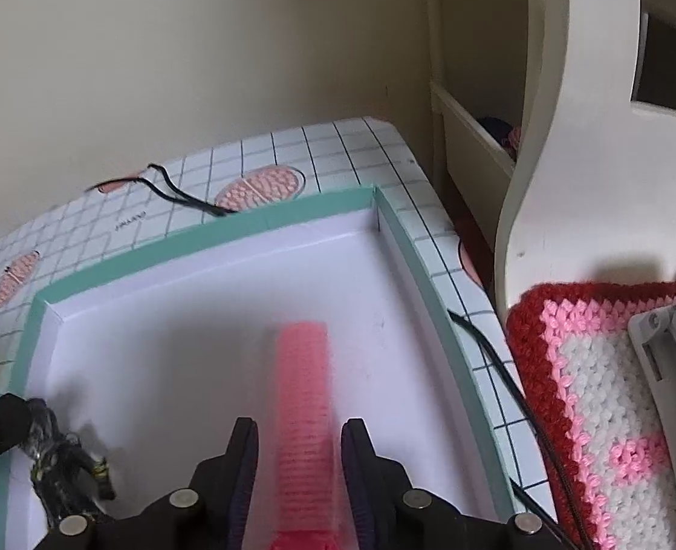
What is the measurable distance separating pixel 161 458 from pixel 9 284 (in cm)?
27.7

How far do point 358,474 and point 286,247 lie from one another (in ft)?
0.481

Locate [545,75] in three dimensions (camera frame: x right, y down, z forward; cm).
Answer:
(7.6, -7.5, 10.5)

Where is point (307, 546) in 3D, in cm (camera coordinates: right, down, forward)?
(-0.7, 8.1, 9.0)

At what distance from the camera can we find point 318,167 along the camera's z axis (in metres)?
0.283

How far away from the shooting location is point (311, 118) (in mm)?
404

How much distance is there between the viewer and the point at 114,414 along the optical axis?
6.03 inches

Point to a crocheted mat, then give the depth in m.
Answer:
(592,389), 0.149 m

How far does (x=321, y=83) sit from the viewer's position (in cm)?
37.5

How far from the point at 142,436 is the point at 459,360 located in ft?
0.473

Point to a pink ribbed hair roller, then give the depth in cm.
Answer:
[302, 389], 12.9 cm

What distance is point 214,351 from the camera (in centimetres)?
17.2

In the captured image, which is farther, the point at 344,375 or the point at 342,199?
the point at 342,199

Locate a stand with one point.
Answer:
(674, 399)

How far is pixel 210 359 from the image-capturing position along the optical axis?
0.169m

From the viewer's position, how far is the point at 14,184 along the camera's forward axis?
1.185ft

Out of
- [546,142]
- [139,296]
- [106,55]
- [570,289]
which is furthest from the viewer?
[106,55]

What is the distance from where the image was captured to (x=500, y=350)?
0.163 meters

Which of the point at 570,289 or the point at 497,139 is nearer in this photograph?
the point at 570,289

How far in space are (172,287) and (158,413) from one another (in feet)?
0.261
